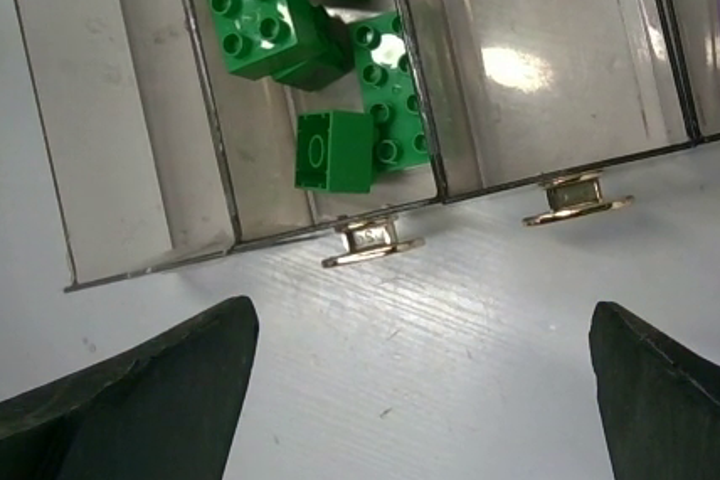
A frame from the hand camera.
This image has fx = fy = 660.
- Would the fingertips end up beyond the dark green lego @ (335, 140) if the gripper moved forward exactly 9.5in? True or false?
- True
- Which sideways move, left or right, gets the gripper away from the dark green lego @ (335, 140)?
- Right
